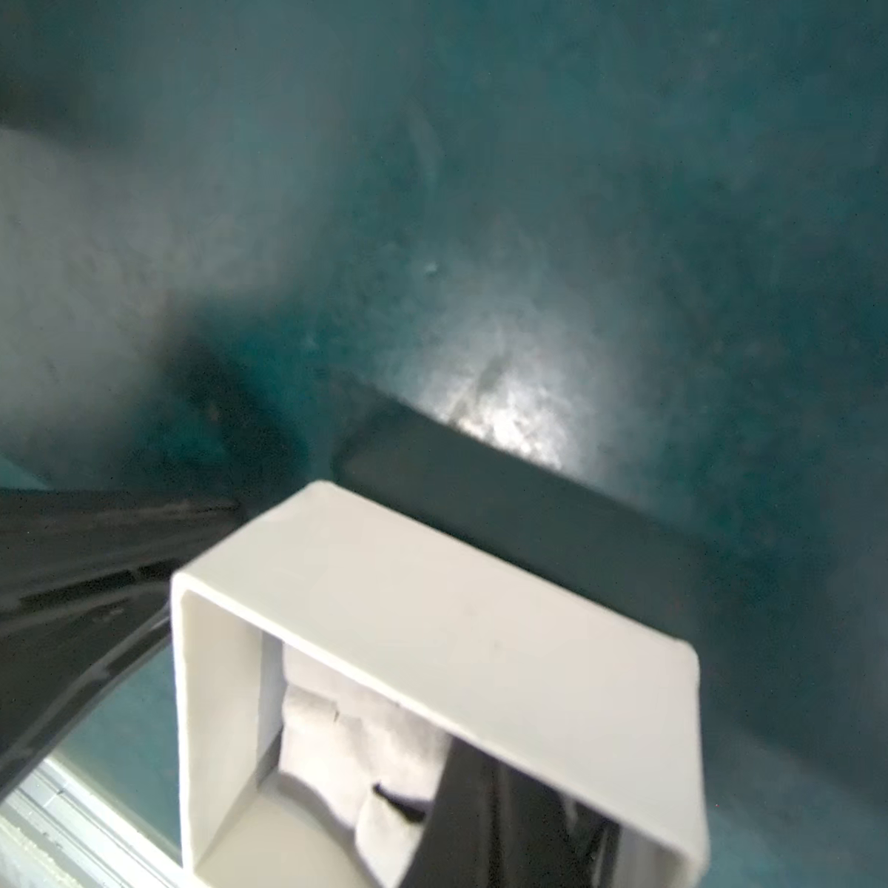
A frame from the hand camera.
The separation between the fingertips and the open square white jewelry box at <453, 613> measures 3 centimetres.
